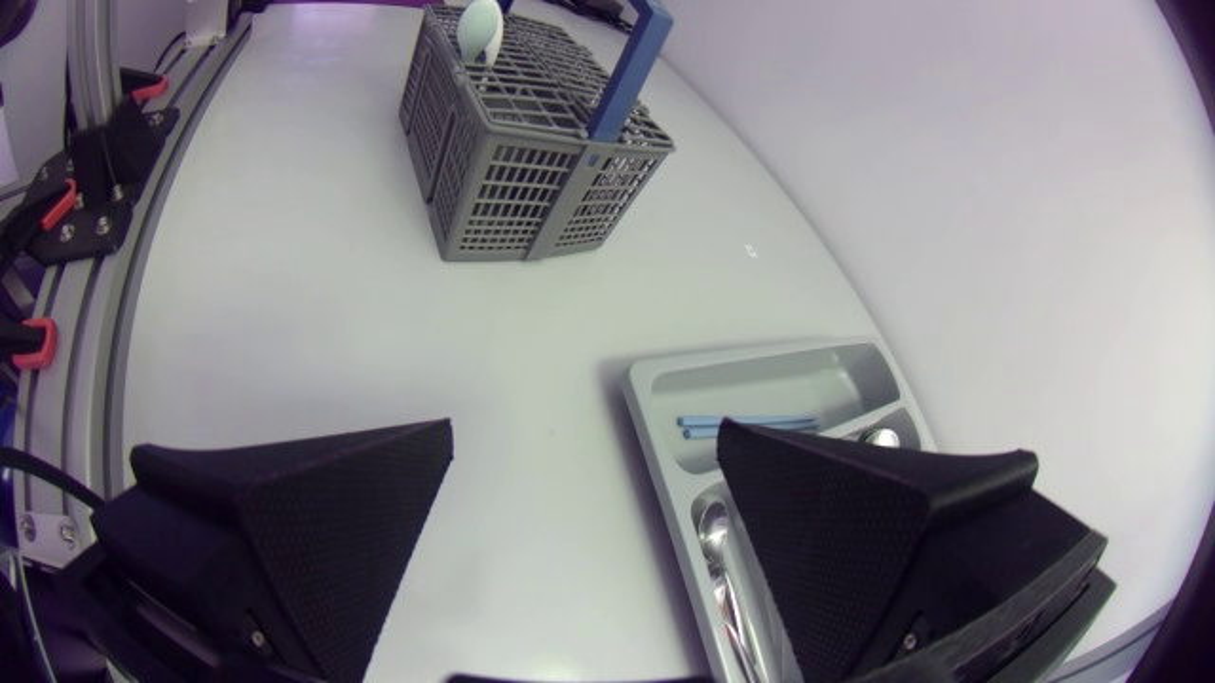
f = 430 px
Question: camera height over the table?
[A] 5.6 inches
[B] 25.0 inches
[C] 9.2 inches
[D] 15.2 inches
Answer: C

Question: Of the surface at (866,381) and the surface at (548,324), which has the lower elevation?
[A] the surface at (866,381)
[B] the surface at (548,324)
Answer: B

